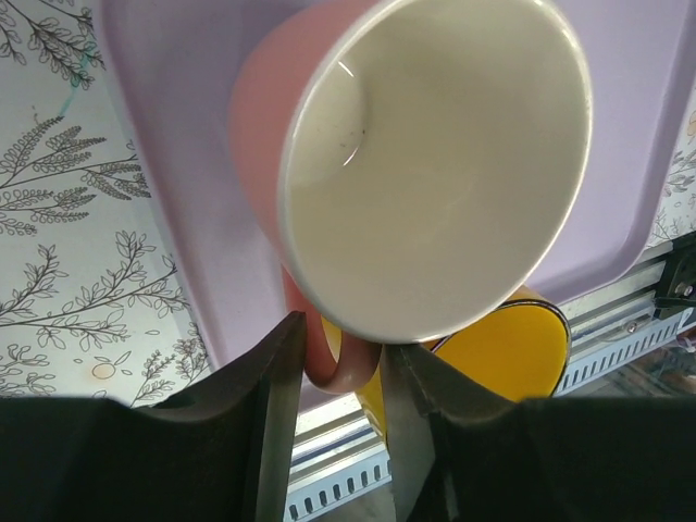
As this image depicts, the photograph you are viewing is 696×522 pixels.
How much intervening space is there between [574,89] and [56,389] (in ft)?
0.73

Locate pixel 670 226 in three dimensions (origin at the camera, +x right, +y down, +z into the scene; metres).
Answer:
(0.255, -0.032, 0.334)

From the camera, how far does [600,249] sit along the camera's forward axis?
30.1 cm

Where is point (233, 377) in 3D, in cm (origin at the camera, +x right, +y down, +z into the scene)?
(-2.4, 2.3, 8.7)

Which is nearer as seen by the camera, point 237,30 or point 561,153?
point 561,153

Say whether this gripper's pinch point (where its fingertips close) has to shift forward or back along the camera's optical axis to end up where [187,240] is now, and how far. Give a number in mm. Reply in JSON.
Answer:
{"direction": "forward", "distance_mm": 27}

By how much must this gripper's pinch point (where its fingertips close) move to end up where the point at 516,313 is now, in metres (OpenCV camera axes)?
(0.064, -0.002, 0.005)

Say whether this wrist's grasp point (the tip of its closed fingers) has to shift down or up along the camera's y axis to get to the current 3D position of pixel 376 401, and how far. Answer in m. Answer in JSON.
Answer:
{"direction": "down", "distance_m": 0.032}

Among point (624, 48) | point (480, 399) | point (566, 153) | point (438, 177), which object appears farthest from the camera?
point (624, 48)

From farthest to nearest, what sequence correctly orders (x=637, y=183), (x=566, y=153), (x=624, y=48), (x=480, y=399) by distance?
(x=637, y=183), (x=624, y=48), (x=566, y=153), (x=480, y=399)

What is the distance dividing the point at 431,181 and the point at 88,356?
0.535 feet

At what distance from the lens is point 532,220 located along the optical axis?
0.381 feet

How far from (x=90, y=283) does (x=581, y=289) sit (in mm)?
302

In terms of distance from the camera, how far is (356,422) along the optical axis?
278 mm

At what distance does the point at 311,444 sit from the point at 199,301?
0.13m

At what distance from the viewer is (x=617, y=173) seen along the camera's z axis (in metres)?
0.27

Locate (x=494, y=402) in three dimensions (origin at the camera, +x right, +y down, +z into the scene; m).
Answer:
(0.025, 0.023, 0.072)

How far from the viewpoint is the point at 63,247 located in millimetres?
162

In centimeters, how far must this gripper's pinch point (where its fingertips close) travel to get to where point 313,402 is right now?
11.8

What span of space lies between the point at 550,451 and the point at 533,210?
0.315ft

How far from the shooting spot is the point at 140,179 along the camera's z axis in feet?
0.53

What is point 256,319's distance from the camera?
0.21m

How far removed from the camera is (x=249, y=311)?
0.673ft

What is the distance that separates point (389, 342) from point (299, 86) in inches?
2.56

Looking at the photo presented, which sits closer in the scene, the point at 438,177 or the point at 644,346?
the point at 438,177

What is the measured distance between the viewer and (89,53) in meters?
0.14

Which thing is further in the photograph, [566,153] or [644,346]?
[644,346]
